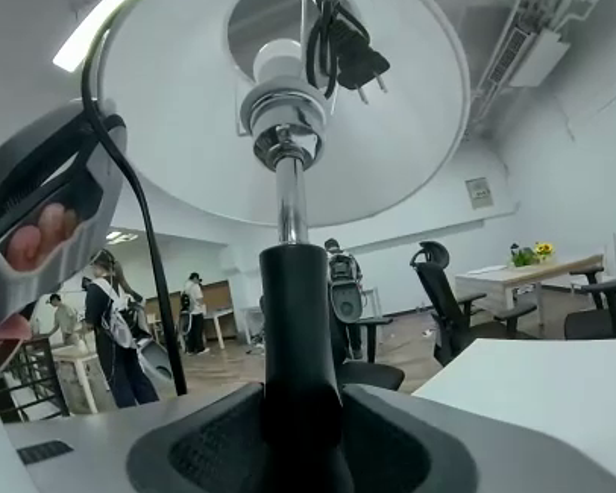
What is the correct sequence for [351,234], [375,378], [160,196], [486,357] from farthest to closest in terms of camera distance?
[351,234] → [160,196] → [375,378] → [486,357]

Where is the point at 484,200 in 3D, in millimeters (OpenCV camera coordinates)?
(3121, -878, 3531)

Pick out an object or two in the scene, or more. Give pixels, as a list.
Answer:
- bulb socket (282,103)
- plug (340,46)

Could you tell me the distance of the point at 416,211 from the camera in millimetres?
3951

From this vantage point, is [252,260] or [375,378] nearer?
[375,378]

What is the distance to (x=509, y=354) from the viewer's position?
0.436m

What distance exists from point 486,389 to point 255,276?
15.135ft

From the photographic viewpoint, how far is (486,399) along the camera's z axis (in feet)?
1.028

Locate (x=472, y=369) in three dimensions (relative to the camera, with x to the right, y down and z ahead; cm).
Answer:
(39.8, 28.2, 43.4)

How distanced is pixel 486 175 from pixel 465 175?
1.328 ft

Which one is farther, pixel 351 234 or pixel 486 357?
pixel 351 234

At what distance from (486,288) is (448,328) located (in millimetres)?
692

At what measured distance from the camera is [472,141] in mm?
3620

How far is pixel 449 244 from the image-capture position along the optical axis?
3.744 m

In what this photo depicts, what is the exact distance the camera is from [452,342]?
44.11 inches

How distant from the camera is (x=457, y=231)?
370.3cm

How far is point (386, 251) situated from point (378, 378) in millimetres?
3320

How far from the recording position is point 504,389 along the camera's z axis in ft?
1.053
